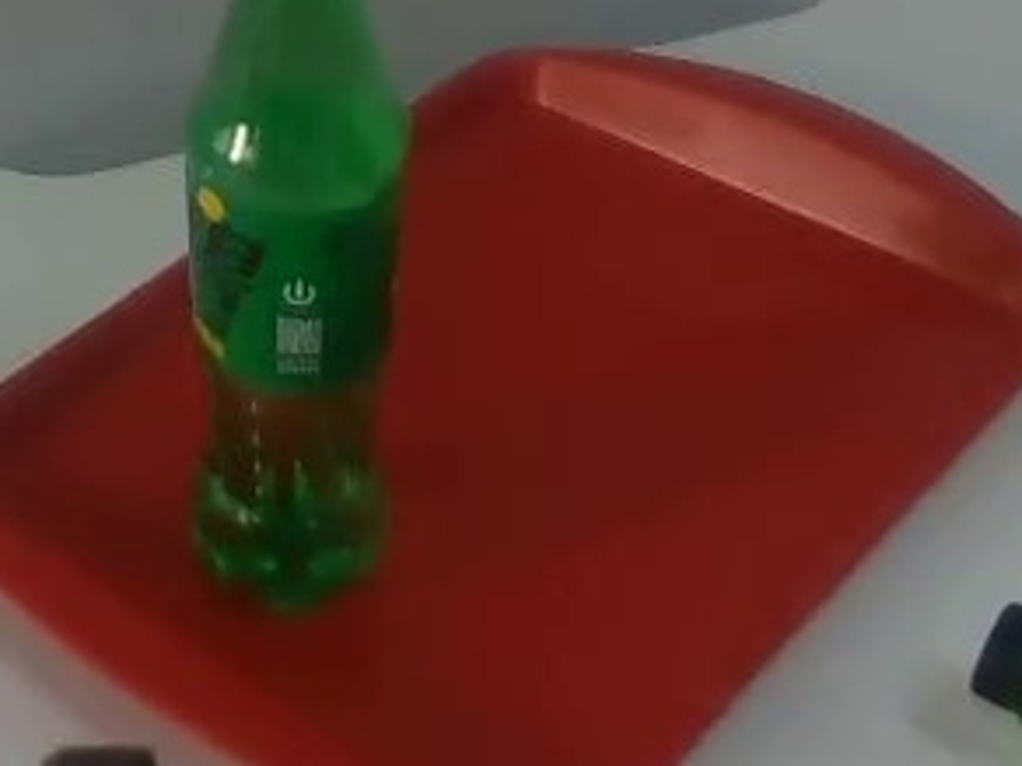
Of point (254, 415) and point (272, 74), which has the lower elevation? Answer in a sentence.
Point (254, 415) is lower.
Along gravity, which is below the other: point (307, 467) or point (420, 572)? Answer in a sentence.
It's point (420, 572).
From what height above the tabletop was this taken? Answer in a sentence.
It's 48.0 centimeters up.
